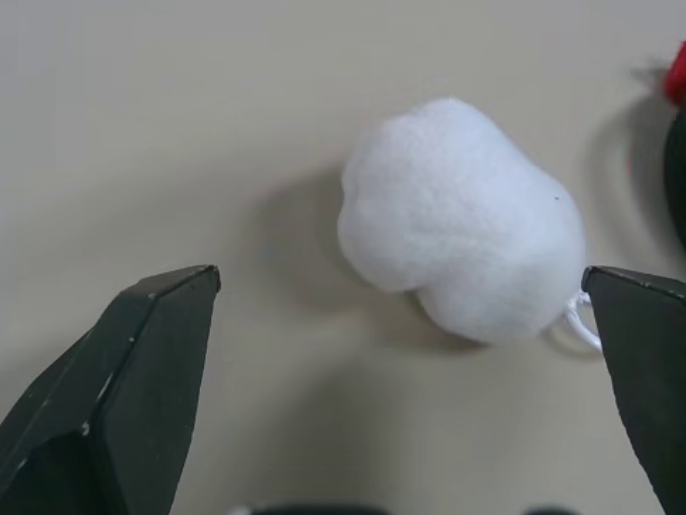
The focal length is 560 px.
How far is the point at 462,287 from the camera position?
0.400 ft

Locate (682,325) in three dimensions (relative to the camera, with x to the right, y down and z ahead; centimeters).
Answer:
(4.6, 0.9, 7.4)

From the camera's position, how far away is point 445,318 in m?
0.127

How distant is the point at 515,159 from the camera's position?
0.128m

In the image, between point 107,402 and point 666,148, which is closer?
point 107,402

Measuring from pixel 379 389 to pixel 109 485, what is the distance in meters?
0.074

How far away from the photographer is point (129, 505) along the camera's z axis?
6.6 centimetres

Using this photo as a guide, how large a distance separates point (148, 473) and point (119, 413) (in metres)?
0.011

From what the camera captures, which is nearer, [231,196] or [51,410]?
[51,410]

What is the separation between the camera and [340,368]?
0.130 metres

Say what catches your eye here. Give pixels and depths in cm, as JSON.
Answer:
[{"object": "pom-pom", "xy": [461, 217], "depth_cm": 11.7}]

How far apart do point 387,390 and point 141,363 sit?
0.071 meters

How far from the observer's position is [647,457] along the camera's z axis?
8.1 centimetres

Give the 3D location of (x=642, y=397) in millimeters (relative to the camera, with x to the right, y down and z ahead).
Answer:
(45, 21, 83)

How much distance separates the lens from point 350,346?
13.3 cm

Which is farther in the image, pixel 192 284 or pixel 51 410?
pixel 192 284

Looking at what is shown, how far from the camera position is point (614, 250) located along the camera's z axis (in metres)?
0.166
